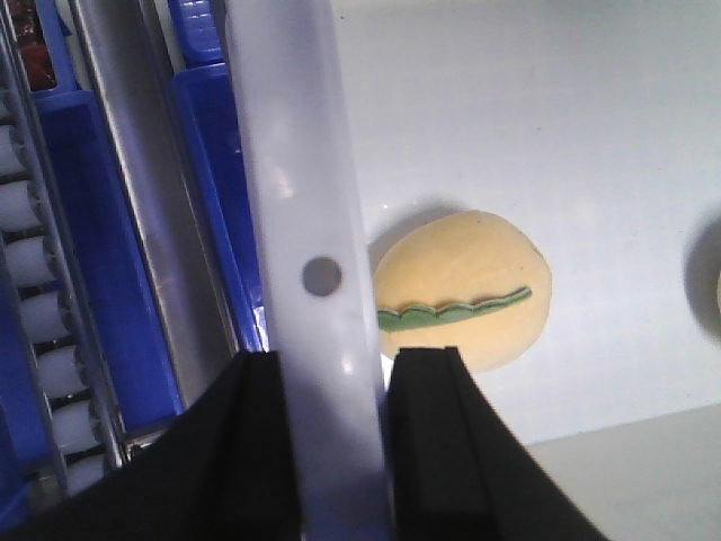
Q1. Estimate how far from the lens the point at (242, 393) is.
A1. ~91 mm

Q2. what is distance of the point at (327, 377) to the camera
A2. ~86 mm

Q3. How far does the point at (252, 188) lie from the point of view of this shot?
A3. ~87 mm

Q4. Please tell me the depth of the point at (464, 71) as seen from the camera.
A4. ~317 mm

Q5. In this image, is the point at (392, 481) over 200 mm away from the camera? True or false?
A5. False

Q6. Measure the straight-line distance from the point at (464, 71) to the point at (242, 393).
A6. ~270 mm

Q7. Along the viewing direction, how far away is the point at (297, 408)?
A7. ~85 mm

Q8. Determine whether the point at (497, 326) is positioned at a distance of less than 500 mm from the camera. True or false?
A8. True

